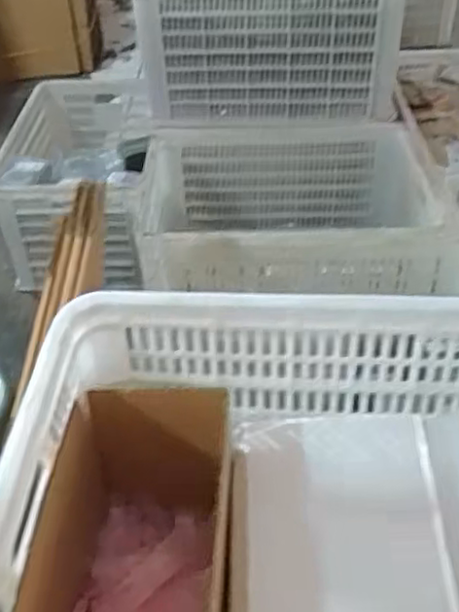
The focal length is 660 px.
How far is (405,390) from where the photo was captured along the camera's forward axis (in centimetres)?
74.1

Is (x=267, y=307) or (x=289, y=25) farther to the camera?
(x=289, y=25)

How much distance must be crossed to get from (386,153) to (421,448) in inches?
36.02

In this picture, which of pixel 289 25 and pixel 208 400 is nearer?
pixel 208 400

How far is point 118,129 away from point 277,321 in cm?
144.3

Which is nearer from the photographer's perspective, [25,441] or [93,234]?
[25,441]

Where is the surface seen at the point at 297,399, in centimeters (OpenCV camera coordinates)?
(7.8, 10.5, 79.3)

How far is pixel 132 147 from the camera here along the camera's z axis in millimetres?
1916

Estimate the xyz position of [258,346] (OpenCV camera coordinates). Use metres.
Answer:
(0.030, 0.041, 0.711)

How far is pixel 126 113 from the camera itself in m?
1.926

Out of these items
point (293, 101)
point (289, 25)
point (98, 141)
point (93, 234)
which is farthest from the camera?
point (98, 141)

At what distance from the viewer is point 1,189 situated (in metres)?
1.510

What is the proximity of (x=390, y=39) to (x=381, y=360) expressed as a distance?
0.815 m

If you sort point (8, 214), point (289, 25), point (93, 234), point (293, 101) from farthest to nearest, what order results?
point (8, 214) → point (293, 101) → point (289, 25) → point (93, 234)

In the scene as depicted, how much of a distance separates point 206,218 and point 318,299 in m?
0.985

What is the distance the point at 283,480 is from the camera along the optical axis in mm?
685

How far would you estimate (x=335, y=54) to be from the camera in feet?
4.315

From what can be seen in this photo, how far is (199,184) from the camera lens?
1.552m

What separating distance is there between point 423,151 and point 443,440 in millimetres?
899

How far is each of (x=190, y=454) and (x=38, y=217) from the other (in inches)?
39.40

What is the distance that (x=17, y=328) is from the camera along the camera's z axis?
161.4cm

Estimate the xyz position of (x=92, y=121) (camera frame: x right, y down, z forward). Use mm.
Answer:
(-422, -568, 1954)

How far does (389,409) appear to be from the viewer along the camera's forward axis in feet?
2.468
